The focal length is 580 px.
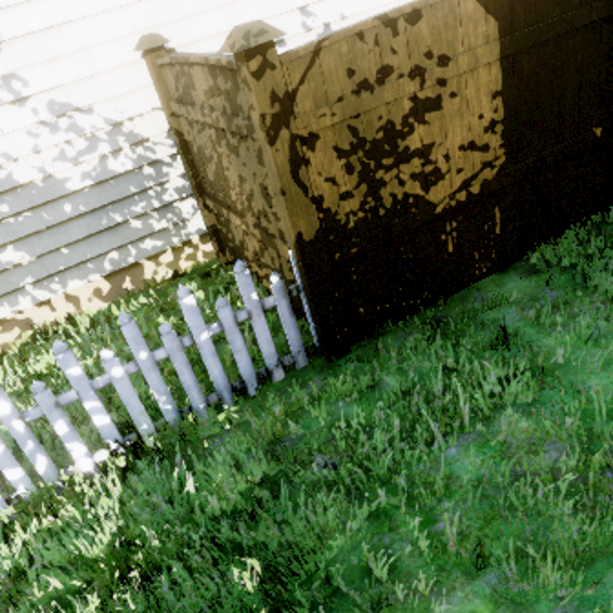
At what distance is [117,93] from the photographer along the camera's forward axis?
6.39 meters

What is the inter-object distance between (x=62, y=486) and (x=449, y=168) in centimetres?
387

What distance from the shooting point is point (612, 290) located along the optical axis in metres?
4.72

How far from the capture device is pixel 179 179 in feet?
23.0

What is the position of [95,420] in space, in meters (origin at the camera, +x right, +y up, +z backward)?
(-1.57, -0.86, -4.29)

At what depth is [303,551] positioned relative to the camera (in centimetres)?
329

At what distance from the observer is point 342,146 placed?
438cm

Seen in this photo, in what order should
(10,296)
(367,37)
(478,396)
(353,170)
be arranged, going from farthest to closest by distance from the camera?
1. (10,296)
2. (353,170)
3. (367,37)
4. (478,396)

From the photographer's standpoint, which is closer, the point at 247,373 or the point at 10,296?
the point at 247,373

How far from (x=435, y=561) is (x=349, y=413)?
142cm

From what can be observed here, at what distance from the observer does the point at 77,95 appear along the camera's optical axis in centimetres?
624

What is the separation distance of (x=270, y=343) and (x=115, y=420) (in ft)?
4.87

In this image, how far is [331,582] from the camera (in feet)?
10.3

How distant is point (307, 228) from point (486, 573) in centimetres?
261

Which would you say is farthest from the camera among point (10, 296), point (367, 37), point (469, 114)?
point (10, 296)

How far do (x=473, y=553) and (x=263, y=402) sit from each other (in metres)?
2.17

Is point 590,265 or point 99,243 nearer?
point 590,265

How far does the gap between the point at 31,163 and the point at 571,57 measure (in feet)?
17.2

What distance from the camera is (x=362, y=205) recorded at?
4.62 m

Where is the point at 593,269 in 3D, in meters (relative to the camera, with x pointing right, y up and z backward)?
(2.47, 0.30, -5.08)

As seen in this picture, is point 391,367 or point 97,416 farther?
point 391,367

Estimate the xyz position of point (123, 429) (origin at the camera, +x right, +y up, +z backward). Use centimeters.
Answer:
(-158, -107, -493)

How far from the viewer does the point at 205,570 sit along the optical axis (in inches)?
134
